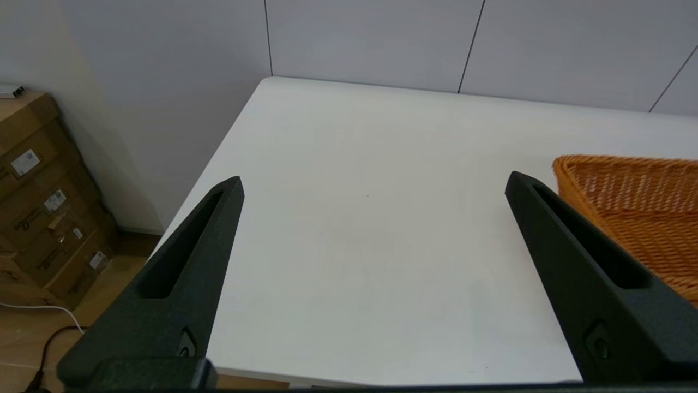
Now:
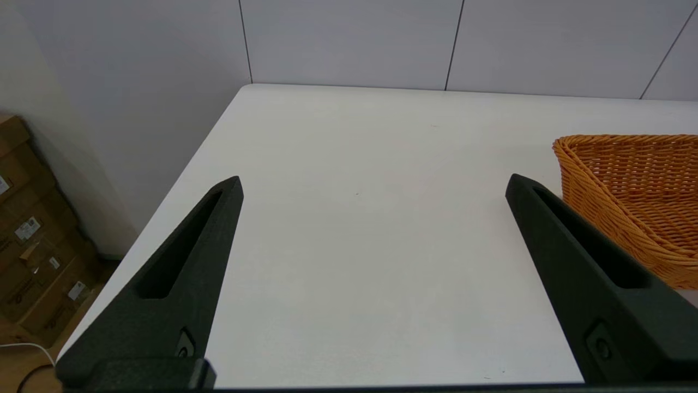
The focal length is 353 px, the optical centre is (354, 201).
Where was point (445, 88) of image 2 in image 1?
[458, 91]
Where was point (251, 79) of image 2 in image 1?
[271, 72]
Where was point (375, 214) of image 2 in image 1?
[382, 216]
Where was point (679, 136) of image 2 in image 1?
[674, 161]
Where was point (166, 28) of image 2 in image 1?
[192, 19]
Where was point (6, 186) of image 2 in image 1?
[37, 160]
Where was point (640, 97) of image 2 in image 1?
[649, 110]
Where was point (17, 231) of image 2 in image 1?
[46, 203]
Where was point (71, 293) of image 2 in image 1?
[92, 262]
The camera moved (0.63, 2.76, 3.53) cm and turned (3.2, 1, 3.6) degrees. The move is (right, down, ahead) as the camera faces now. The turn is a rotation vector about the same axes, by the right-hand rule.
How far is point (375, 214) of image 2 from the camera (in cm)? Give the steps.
In image 1: (382, 216)
Lens distortion: small
With the camera's turn undone = (382, 216) rotated by (-3.2, -1, -3.6) degrees = (377, 234)
Disparity in y = 234 − 214 = 20 px
Pixels from centre = 234 − 201 = 33 px
Depth = (focal length × move down − pixels from centre × move ahead) / disparity = (353 × 2.76 − 33 × 3.53) / 20 = (974.28 − 116.49) / 20 = 857.79 / 20 = 42.9 cm
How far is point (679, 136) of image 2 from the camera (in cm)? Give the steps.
In image 1: (674, 161)
Lens distortion: small
With the camera's turn undone = (674, 161) rotated by (-3.2, -1, -3.6) degrees = (659, 162)
Disparity in y = 162 − 136 = 26 px
Pixels from centre = 162 − 201 = -39 px
Depth = (focal length × move down − pixels from centre × move ahead) / disparity = (353 × 2.76 − (-39) × 3.53) / 26 = (974.28 − (-137.67)) / 26 = 1111.95 / 26 = 42.8 cm
